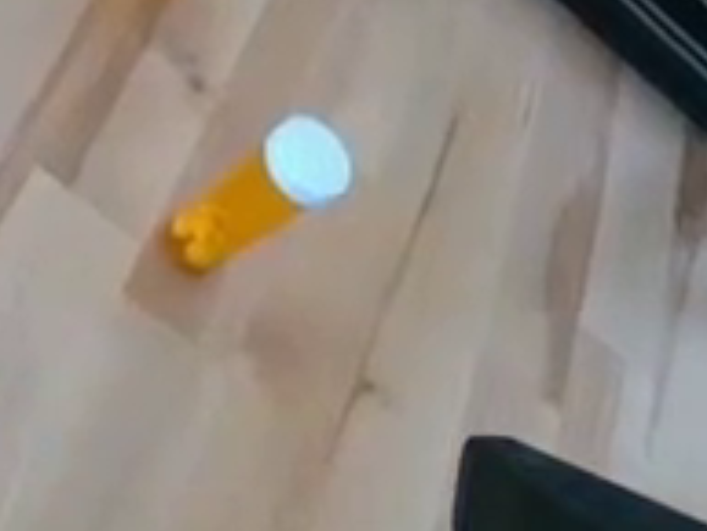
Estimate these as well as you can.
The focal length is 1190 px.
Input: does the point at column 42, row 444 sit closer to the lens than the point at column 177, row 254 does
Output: Yes
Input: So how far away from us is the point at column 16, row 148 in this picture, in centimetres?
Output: 35.3
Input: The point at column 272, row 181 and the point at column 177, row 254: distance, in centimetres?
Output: 5.2
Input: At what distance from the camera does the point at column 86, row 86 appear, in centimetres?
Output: 38.2
